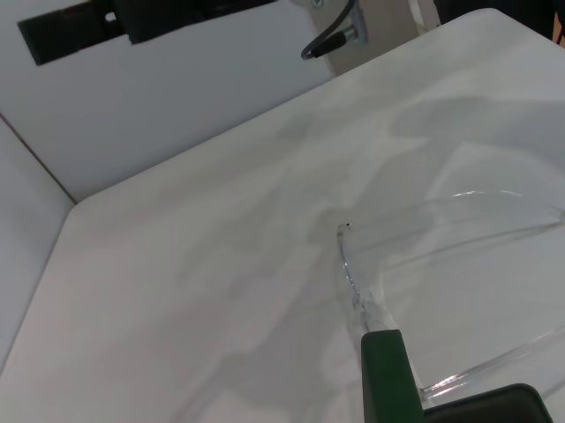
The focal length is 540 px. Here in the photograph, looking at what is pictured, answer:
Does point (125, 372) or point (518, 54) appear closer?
point (125, 372)

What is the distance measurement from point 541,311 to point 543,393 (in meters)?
0.052

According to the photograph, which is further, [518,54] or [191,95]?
[191,95]

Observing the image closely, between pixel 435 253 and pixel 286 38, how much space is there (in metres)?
0.381

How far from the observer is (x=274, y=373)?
36.2 cm

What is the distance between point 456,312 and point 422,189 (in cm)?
13.1

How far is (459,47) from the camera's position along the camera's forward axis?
594 mm

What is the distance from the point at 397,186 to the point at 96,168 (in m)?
0.435

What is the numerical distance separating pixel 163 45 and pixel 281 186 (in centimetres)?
24.4

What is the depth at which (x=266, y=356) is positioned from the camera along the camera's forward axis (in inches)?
14.82

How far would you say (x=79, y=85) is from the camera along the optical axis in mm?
658

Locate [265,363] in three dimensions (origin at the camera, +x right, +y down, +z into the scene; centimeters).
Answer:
(-0.8, 10.4, 37.2)

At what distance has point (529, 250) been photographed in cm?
34.5

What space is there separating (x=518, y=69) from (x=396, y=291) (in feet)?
0.900

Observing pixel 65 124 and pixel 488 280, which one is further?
pixel 65 124

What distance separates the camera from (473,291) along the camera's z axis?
0.340 meters

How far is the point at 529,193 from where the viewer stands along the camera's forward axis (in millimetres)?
382

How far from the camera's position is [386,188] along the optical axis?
461 mm

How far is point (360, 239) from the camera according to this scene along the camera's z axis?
0.425 meters

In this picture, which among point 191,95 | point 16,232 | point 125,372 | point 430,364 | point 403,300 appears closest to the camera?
point 430,364

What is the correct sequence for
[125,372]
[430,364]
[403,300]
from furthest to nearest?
[125,372] > [403,300] > [430,364]

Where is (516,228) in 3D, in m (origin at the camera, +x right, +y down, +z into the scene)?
(0.160, 0.010, 0.363)

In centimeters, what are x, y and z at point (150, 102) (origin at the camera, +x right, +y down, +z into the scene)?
(-15.9, -14.0, 67.9)
